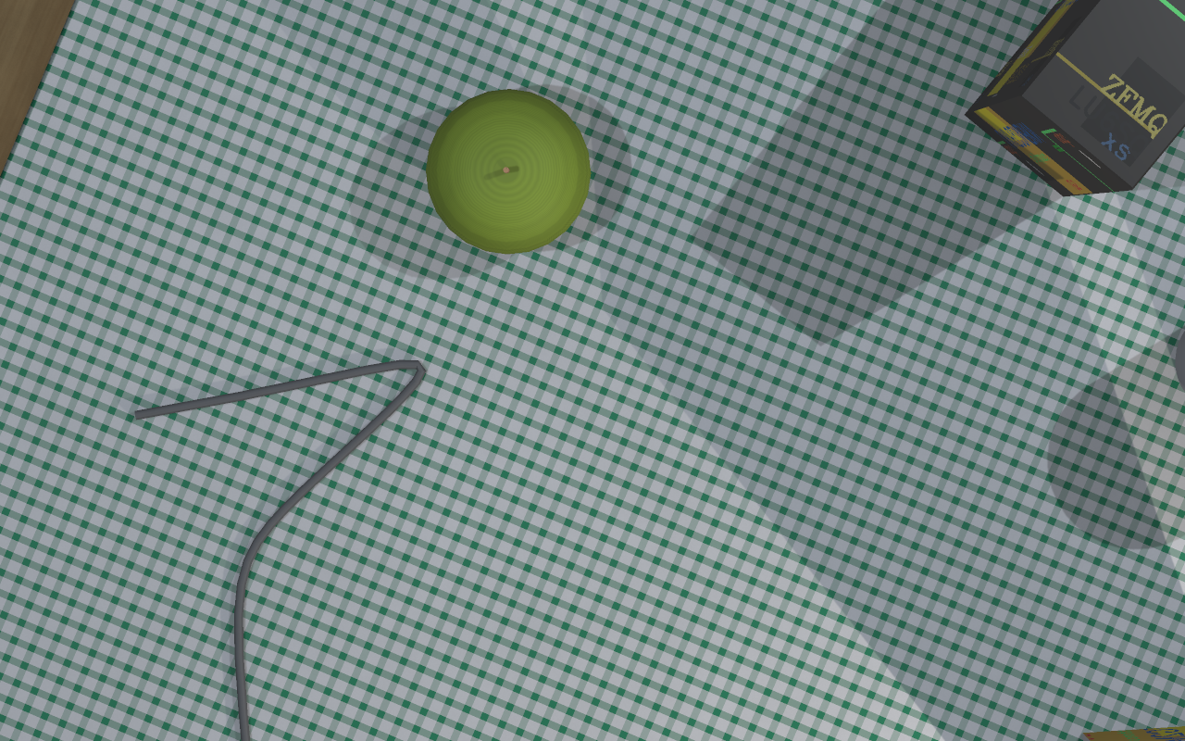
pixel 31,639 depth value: 158 centimeters.
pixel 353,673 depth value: 158 centimeters.
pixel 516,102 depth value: 152 centimeters.
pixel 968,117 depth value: 157 centimeters.
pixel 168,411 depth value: 158 centimeters.
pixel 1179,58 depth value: 137 centimeters.
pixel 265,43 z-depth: 157 centimeters.
